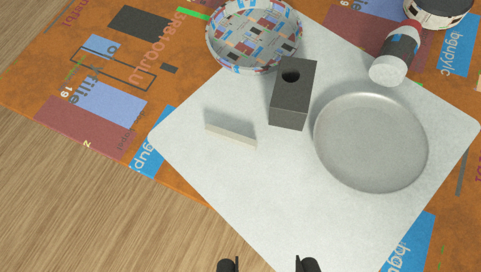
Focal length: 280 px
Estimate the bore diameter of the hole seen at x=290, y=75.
around 2.3 cm
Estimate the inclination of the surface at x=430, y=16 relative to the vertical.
around 1 deg
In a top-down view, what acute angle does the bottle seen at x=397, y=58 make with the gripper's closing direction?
around 57 deg
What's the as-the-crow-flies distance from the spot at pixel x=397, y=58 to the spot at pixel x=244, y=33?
around 22.0 cm
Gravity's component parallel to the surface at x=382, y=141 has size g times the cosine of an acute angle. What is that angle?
around 90 deg
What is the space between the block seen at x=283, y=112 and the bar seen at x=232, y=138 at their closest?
around 3.3 cm
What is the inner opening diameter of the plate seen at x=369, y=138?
around 13.6 cm
